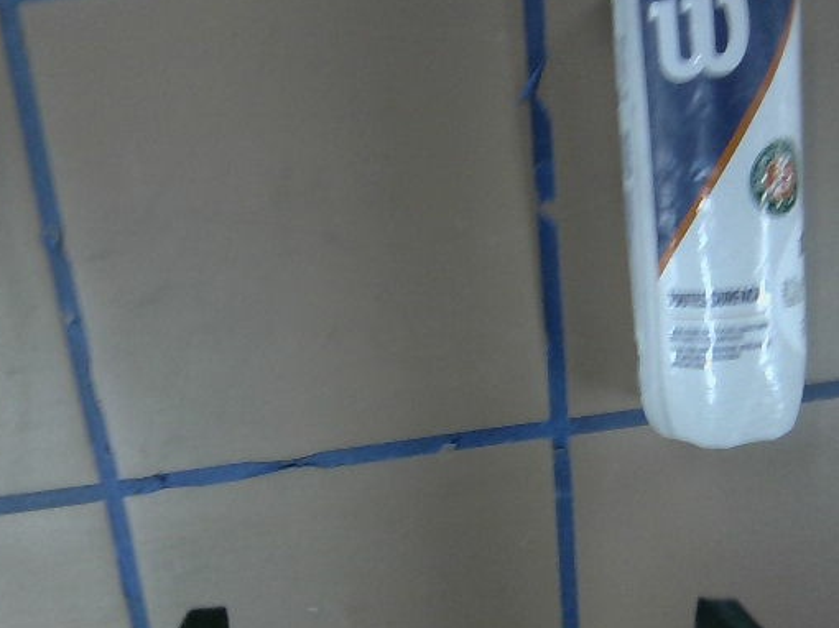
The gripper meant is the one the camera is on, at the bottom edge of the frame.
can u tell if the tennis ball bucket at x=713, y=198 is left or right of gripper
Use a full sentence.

Relative to the gripper, the tennis ball bucket at x=713, y=198 is on the right.

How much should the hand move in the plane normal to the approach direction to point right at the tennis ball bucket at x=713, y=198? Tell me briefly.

The gripper should go 4.7in right and 4.1in up.

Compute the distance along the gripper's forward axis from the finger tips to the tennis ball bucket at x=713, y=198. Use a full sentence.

The remaining forward travel before the fingers are even with the tennis ball bucket at x=713, y=198 is 6.6in.

